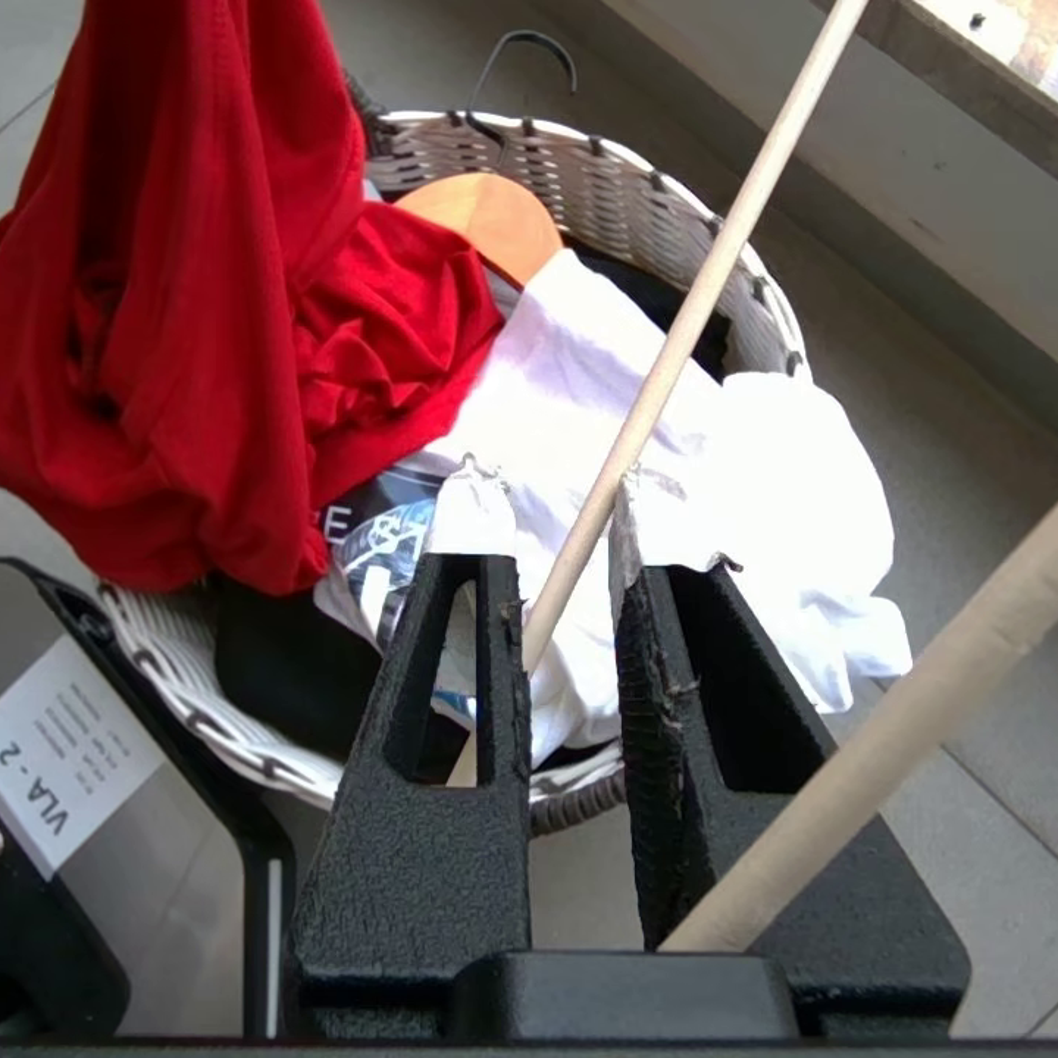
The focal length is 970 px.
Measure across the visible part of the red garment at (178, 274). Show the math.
Actual size ≈ 19.7 cm
Edge pixels: (17, 203), (461, 400)
Size in the image = √((461 − 17)² + (400 − 203)²) = 486 px
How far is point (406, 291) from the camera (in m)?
0.458
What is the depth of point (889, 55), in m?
0.586
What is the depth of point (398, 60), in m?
0.903
